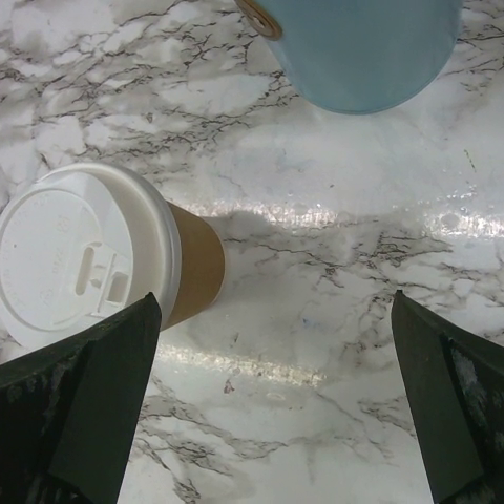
In the left-right direction, the coffee at x=83, y=257 is displaced from the claw by 0.08 meters left.
To center on the blue cup at x=361, y=43, the arm must translate right.
Projected onto the approach axis, the distance from the fingertips to the blue cup at x=361, y=43 comes to 0.09 meters.
